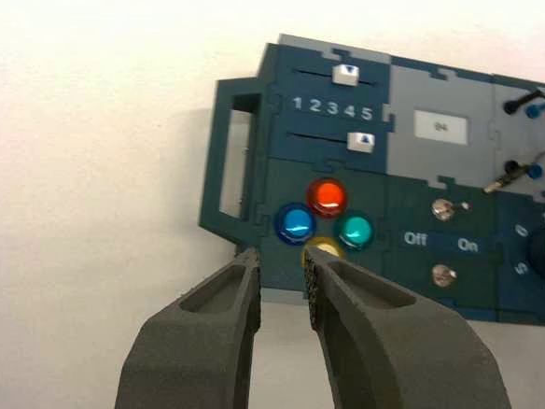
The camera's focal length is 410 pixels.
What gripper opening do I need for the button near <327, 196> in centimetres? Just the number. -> 3.0
